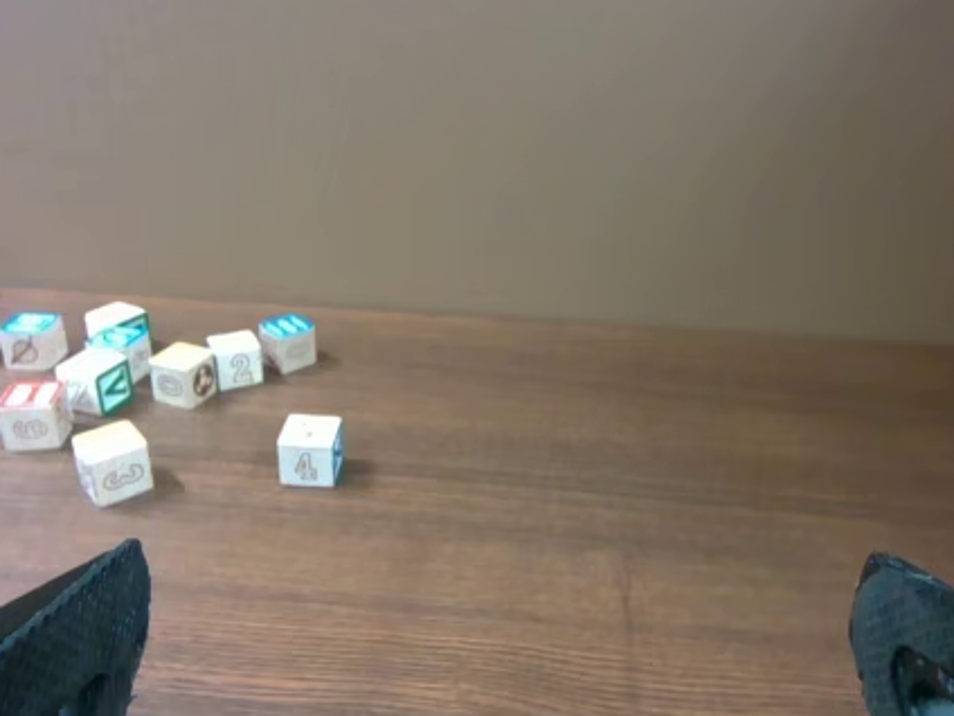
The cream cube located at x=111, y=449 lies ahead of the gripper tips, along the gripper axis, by 246 millimetres.
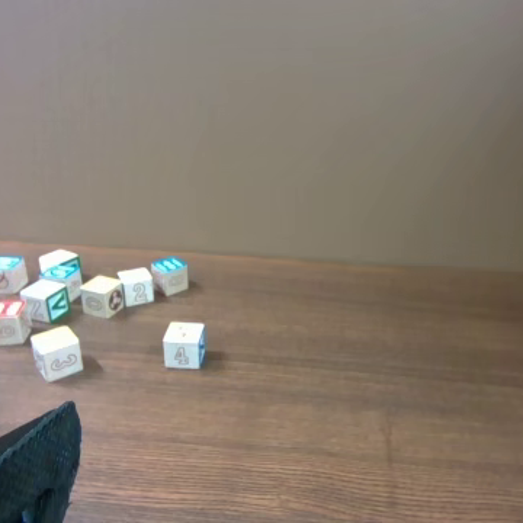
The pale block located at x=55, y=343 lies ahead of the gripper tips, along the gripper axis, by 247 millimetres.
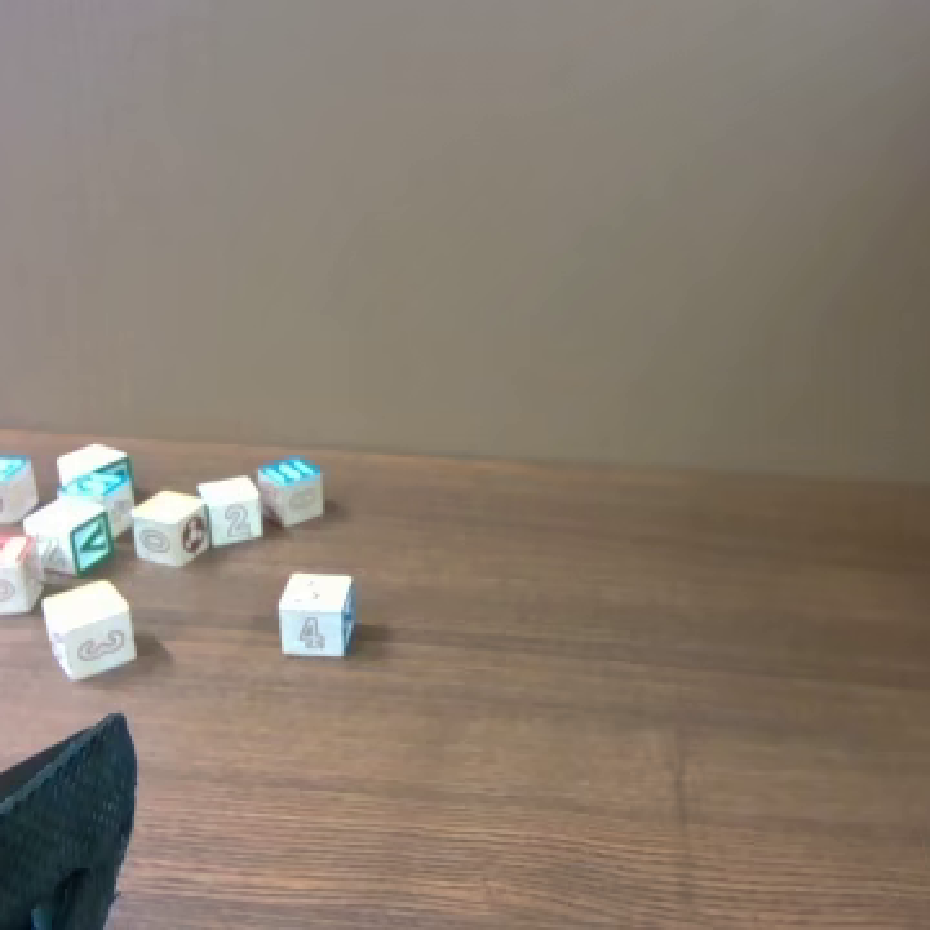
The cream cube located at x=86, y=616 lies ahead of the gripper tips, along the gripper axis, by 243 millimetres.
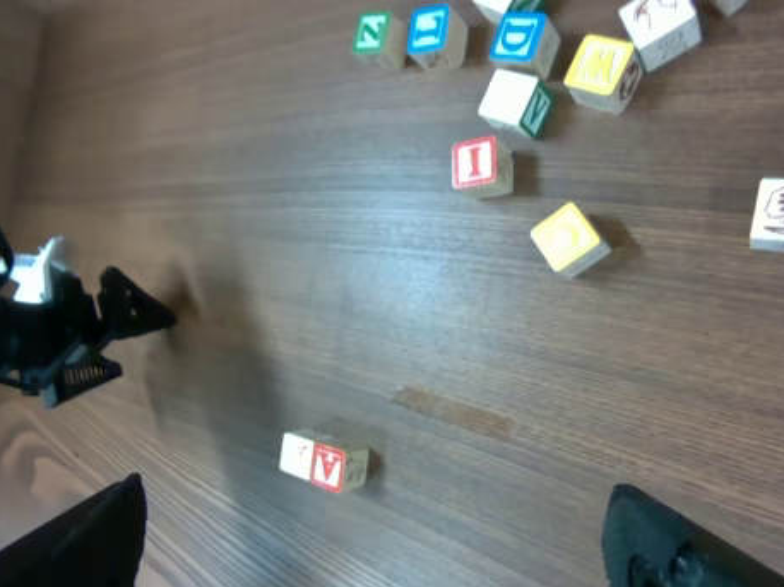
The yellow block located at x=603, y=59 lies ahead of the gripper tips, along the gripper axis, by 271 millimetres.
